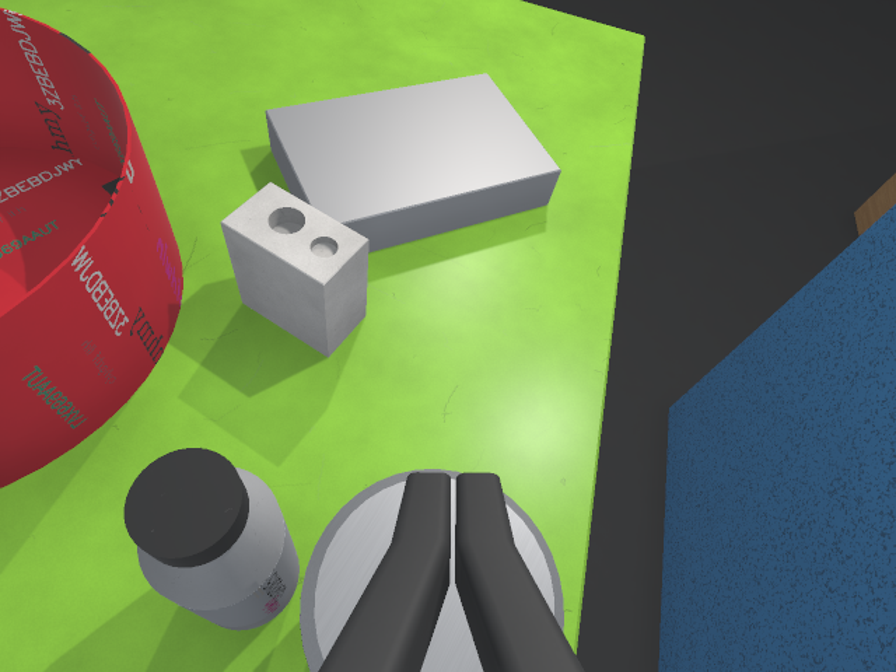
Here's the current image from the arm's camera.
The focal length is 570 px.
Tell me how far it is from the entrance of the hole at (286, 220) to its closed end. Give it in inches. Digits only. 0.4
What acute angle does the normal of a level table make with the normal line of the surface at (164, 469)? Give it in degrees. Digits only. 0
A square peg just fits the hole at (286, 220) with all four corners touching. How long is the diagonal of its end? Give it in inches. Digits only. 0.7
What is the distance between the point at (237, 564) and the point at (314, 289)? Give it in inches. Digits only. 5.2
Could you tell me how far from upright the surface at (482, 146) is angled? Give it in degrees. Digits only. 90
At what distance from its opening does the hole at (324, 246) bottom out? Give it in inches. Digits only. 0.2
